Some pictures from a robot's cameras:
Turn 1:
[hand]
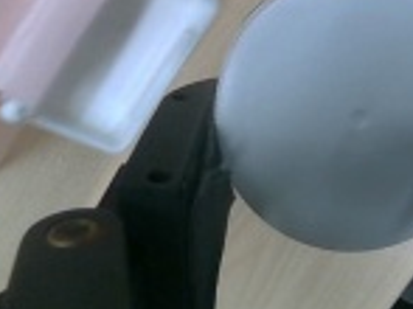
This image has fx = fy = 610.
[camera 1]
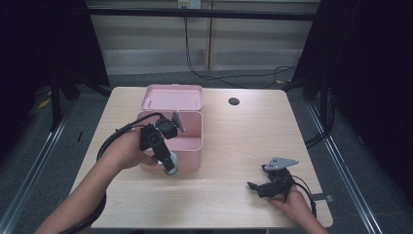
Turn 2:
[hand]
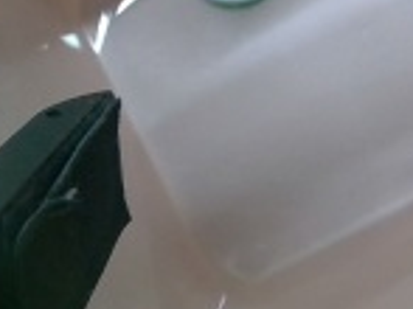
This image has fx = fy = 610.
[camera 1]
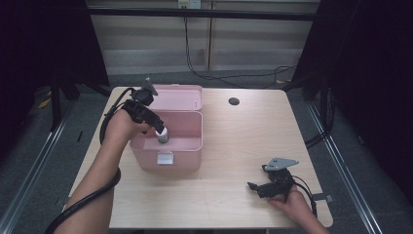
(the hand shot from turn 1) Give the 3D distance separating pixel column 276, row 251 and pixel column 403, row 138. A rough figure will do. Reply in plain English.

The vector from pixel column 276, row 251 to pixel column 403, row 138 has a length of 20 centimetres.

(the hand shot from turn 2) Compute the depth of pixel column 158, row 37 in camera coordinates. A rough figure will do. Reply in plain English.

The z-distance from the camera to pixel column 158, row 37 is 25 centimetres.

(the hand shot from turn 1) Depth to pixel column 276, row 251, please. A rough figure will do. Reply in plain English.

Pixel column 276, row 251 is at a depth of 28 centimetres.

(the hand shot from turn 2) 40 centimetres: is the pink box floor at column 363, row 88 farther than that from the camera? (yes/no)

no

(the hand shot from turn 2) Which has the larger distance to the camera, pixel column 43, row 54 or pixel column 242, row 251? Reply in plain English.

As for pixel column 43, row 54 and pixel column 242, row 251, the farther away is pixel column 242, row 251.

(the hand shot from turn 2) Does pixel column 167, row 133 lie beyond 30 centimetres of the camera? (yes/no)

no

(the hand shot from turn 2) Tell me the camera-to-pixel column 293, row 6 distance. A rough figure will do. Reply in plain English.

Along the camera's viewing axis, pixel column 293, row 6 is 24 centimetres out.

